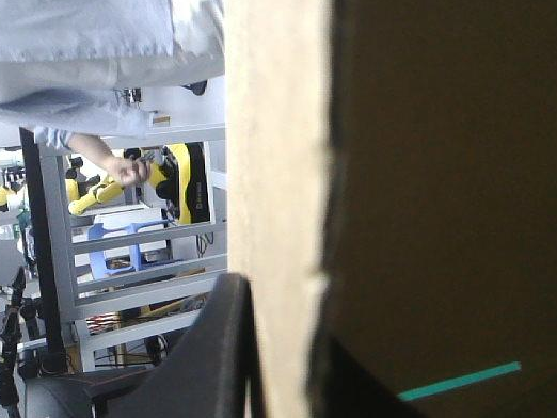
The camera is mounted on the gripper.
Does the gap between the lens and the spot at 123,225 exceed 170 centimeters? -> Yes
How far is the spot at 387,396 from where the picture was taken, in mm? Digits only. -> 74
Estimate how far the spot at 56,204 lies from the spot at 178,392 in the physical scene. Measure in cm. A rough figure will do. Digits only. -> 178
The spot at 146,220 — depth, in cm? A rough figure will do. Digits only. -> 347
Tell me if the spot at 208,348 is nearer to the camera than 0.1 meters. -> Yes
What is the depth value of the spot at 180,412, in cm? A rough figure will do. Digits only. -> 7
